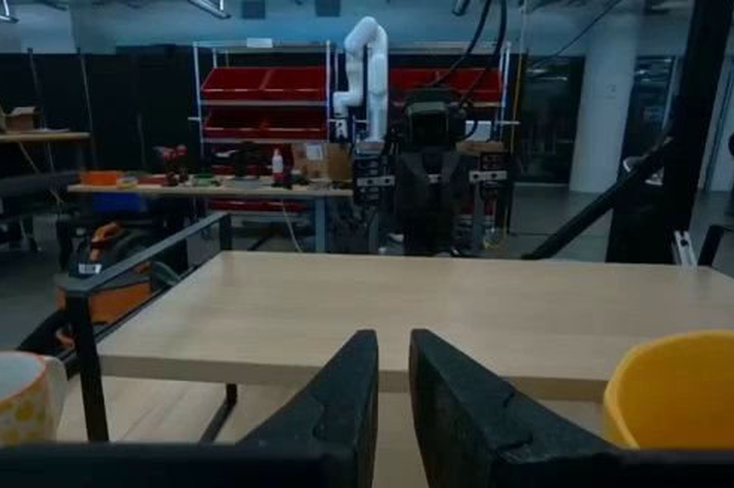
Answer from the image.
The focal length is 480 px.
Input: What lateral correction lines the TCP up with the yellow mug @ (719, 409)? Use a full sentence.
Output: Seen from the wrist camera, the yellow mug @ (719, 409) is offset from the fingertips by 11.1 centimetres to the right.
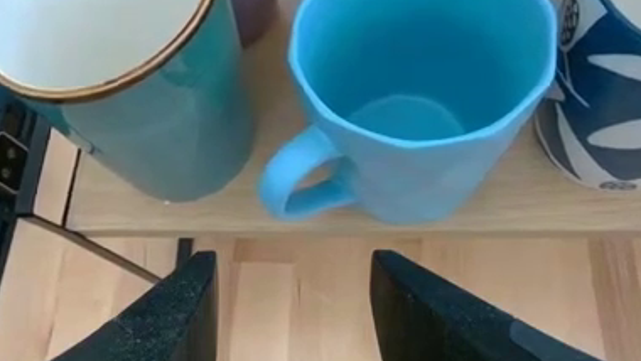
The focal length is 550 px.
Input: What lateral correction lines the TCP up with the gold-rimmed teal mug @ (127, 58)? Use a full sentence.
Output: Seen from the wrist camera, the gold-rimmed teal mug @ (127, 58) is offset from the fingertips by 5.3 centimetres to the left.
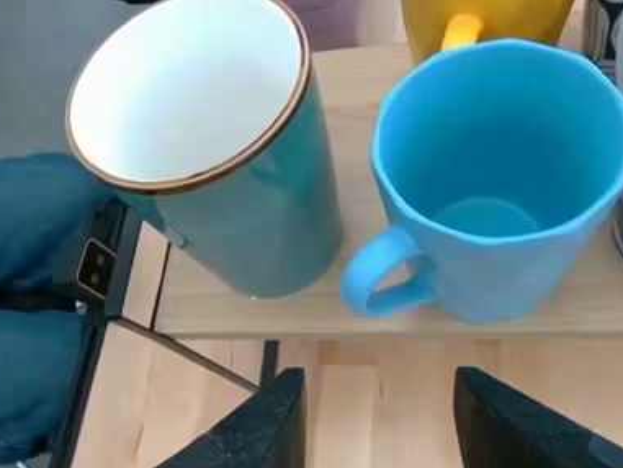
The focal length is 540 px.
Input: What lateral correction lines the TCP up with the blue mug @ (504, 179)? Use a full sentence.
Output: Seen from the wrist camera, the blue mug @ (504, 179) is offset from the fingertips by 7.4 centimetres to the right.
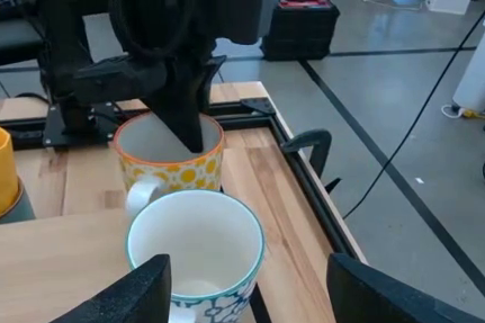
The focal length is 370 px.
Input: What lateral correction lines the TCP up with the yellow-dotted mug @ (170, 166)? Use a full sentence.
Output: Seen from the wrist camera, the yellow-dotted mug @ (170, 166) is offset from the fingertips by 4.6 centimetres to the left.
